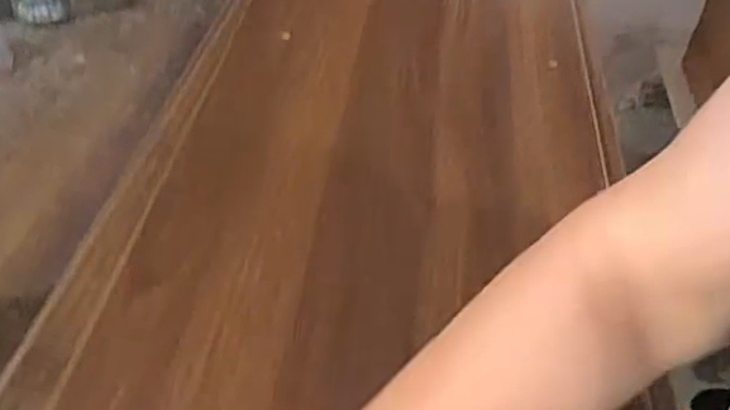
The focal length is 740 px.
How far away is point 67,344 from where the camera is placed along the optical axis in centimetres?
46.6

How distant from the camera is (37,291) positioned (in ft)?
1.867

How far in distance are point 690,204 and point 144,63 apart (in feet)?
1.972

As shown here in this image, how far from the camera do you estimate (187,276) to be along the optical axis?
49.7cm

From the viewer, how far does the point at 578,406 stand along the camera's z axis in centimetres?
34.8

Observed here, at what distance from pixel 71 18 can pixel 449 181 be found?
0.522 metres

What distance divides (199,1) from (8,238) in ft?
1.377

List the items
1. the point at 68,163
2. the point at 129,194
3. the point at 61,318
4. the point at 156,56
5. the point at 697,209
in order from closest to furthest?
the point at 697,209 → the point at 61,318 → the point at 129,194 → the point at 68,163 → the point at 156,56

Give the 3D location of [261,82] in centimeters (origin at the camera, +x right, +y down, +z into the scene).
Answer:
(-9.6, -11.4, 68.4)

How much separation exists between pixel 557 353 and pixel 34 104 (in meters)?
0.571

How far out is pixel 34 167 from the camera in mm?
658

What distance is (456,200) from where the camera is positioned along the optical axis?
0.565m

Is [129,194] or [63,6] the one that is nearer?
[129,194]

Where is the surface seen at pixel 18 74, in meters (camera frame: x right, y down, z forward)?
(-0.347, -0.132, 0.740)

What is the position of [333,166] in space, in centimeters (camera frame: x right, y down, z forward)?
(-2.5, -3.1, 58.5)

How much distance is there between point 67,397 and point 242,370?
97mm

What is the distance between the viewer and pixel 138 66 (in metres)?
0.751

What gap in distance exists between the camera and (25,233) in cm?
60.4

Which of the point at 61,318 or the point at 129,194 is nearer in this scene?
the point at 61,318

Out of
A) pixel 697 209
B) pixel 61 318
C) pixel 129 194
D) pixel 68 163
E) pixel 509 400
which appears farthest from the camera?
pixel 68 163

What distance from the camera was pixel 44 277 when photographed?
58.0cm

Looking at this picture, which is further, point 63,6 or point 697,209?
point 63,6

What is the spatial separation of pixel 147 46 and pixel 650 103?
1.470 meters
